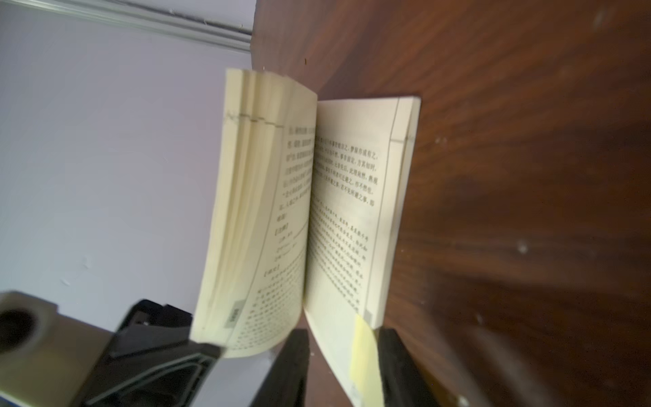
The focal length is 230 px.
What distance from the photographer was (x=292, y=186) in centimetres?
13.8

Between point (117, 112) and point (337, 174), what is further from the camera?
point (117, 112)

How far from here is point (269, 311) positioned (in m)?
0.162

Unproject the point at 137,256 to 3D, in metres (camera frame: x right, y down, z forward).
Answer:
(-0.425, 0.106, 0.501)

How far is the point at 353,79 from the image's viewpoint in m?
0.141

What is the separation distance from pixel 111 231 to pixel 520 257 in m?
0.669

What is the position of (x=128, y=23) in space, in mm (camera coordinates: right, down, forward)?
(-436, -364, 493)

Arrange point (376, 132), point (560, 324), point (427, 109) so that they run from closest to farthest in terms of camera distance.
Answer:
point (560, 324), point (427, 109), point (376, 132)

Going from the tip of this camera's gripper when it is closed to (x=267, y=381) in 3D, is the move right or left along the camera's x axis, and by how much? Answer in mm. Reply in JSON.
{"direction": "left", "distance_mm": 23}

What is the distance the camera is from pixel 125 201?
49.4 centimetres

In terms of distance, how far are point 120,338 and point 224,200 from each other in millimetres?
165

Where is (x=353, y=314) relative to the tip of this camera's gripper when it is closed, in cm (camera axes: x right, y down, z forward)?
(1.1, 1.6, 5.5)

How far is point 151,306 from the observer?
0.733 ft

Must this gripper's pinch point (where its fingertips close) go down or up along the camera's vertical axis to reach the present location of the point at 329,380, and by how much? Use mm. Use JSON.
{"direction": "down", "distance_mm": 92}

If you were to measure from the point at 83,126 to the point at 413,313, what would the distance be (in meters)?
0.681

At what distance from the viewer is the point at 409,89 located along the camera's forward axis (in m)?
0.100

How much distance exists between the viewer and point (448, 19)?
82 mm

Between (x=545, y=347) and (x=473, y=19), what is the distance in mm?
94

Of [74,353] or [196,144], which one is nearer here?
[74,353]

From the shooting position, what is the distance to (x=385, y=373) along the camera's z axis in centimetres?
8.0

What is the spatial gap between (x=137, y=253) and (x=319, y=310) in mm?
510

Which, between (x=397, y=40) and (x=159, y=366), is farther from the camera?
(x=159, y=366)

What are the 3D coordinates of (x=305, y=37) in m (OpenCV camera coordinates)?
(-0.023, -0.145, 0.213)

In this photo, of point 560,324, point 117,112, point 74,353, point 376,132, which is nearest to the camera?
point 560,324

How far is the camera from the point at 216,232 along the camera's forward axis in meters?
0.118

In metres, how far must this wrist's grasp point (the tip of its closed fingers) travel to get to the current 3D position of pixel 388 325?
0.041

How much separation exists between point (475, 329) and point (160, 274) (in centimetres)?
62.9
